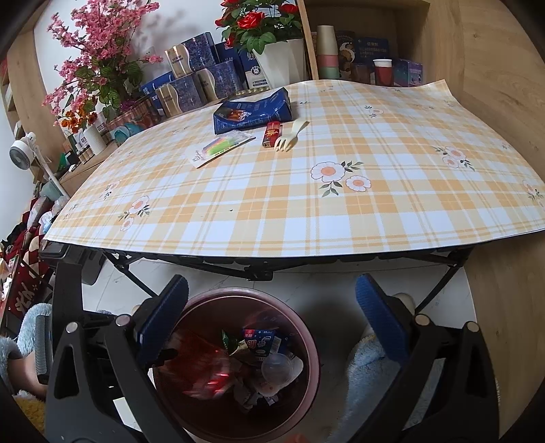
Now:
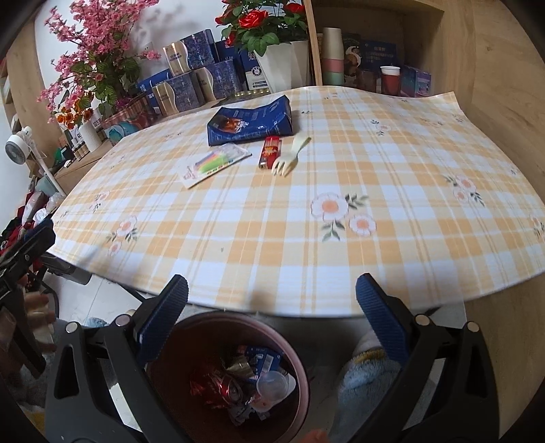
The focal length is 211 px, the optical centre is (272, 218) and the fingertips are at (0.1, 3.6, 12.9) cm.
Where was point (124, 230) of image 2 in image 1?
[136, 208]
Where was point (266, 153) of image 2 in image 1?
[268, 134]
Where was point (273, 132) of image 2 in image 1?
[274, 118]
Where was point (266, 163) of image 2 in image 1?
[269, 141]
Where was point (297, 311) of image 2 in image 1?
[302, 253]
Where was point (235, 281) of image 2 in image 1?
[244, 233]
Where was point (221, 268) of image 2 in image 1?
[231, 224]
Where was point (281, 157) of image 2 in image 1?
[283, 136]
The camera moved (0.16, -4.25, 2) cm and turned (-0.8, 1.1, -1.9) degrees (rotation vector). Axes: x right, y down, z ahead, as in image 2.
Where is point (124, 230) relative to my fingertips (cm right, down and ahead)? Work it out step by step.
Match in image 1: (136, 208)
Lens distortion: too large to triangulate
Depth by eye ≈ 24.1 cm
Right of the camera ≈ -20.8 cm
Down from the camera ≈ 1.8 cm
From the fingertips = (right, down, depth) - fingertips = (-20.8, 1.8, 24.1) - (0.1, 3.6, 12.9) = (-20.9, -1.8, 11.2) cm
Between the fingers? no
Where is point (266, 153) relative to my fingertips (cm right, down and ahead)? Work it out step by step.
Match in image 1: (268, 134)
Lens distortion: too large to triangulate
Depth by eye ≈ 28.3 cm
Right of the camera ≈ -0.9 cm
Down from the camera ≈ -9.0 cm
From the fingertips = (right, down, depth) - fingertips = (-0.9, -9.0, 28.3) - (0.1, 3.6, 12.9) = (-1.0, -12.6, 15.4) cm
Between the fingers? no
